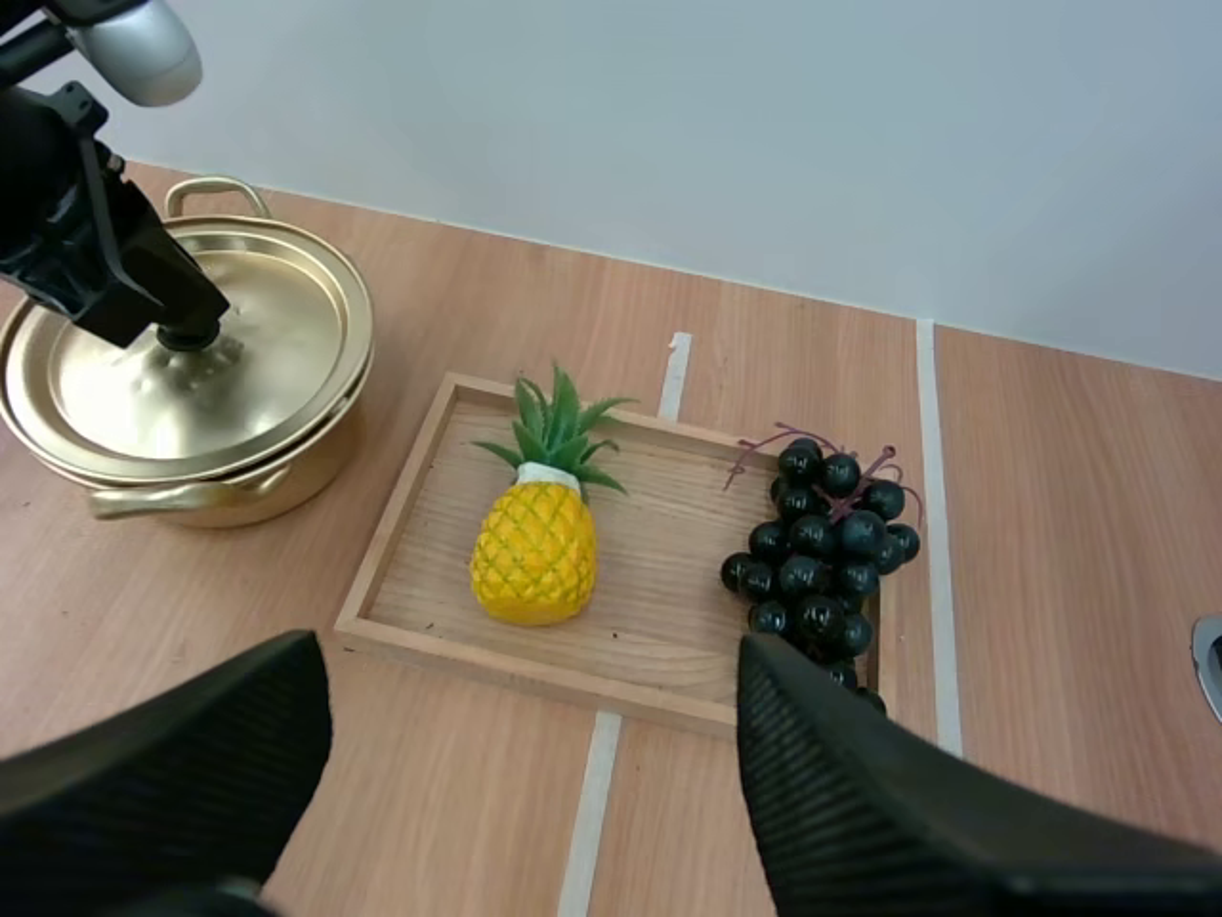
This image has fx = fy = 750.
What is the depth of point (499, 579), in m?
0.324
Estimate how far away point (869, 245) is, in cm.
47.9
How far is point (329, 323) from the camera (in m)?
0.380
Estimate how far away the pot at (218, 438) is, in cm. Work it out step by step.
Actual size: about 16.7 cm
Opposite edges: (67, 476), (347, 261)
Size in the image = sqrt((347 - 67)^2 + (476 - 261)^2) = 353 px
Depth = focal length * actual size / size in the image = 750 * 16.7 / 353 = 35.5 cm
